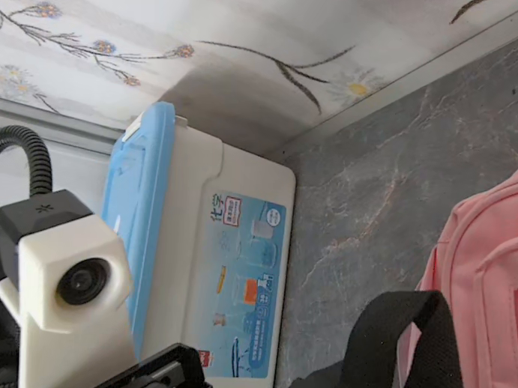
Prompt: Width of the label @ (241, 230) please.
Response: 9.5 cm

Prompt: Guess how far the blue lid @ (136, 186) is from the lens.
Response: 53.1 cm

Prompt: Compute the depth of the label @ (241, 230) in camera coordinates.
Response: 56.9 cm

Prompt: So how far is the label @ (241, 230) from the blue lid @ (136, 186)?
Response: 12.2 cm

